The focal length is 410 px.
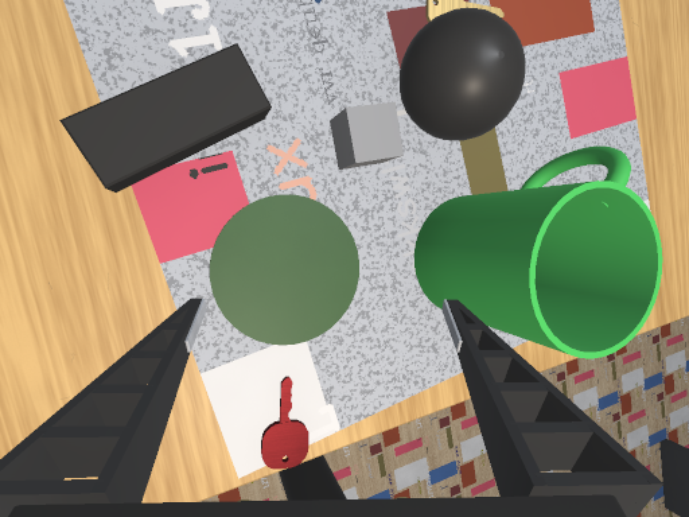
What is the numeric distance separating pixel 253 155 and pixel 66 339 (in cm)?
13.3

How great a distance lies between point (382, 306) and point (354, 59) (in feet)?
0.489

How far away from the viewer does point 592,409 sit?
1.299 metres

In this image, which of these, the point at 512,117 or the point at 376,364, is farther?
the point at 512,117

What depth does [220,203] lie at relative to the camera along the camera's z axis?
223mm

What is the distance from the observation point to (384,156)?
8.74 inches

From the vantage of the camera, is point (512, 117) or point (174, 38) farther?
point (512, 117)

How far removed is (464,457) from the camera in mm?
1149

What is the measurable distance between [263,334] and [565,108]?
0.861ft

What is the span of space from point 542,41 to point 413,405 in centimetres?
26.5

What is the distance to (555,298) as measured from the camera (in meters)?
0.246

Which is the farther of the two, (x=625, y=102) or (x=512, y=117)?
(x=625, y=102)

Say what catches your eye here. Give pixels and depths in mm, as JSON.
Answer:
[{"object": "key", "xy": [284, 435], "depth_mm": 241}, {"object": "coaster", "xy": [284, 269], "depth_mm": 234}, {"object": "ball", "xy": [462, 74], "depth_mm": 198}, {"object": "cube", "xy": [366, 135], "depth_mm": 218}, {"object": "mug", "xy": [575, 257], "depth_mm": 241}, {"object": "block", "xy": [168, 119], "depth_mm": 187}]

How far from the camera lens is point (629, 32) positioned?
31.3 cm

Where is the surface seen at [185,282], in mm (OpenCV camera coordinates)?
(-85, 13, 221)

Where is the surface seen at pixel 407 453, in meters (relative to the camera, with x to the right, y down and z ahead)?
(0.165, 0.512, 1.086)

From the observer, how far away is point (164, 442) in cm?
22.5

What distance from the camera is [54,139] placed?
0.650ft
